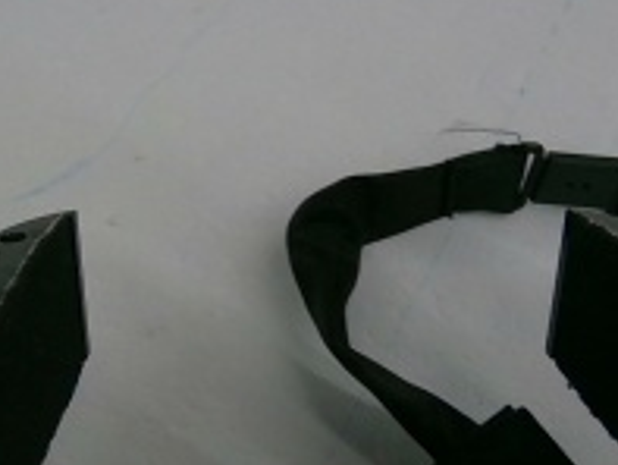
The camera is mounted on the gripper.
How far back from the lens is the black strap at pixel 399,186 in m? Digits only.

0.137

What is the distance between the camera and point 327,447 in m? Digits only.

0.117

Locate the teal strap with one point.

not visible

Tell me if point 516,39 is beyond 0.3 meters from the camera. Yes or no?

no

